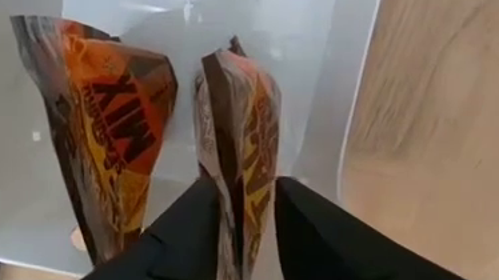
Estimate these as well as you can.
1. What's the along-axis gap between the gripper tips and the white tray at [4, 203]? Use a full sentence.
The approach depth from the fingertips to the white tray at [4, 203] is about 4.3 centimeters.
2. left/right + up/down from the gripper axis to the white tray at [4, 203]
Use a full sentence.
The alignment correction needed for the white tray at [4, 203] in gripper coordinates is 8.5 centimeters left and 2.6 centimeters down.
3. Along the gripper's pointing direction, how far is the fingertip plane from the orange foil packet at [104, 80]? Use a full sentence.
Projected onto the approach axis, the distance from the fingertips to the orange foil packet at [104, 80] comes to 3.1 centimeters.
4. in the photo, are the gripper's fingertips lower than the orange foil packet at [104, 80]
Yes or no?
Yes.
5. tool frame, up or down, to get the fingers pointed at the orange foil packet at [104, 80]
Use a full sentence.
In gripper coordinates, the vertical direction toward the orange foil packet at [104, 80] is up.
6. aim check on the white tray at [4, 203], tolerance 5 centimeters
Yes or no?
No.
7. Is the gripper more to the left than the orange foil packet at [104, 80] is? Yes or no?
No.
